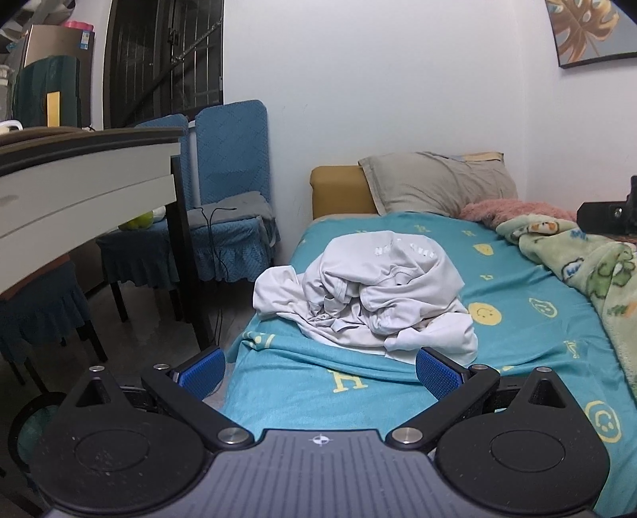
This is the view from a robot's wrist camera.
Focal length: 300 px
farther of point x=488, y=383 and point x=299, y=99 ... Point x=299, y=99
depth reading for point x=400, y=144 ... 1.201 metres
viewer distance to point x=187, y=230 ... 0.778 metres
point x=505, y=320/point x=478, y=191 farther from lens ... Point x=478, y=191
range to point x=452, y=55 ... 0.989 metres
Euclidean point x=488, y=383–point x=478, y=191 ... 1.178 metres
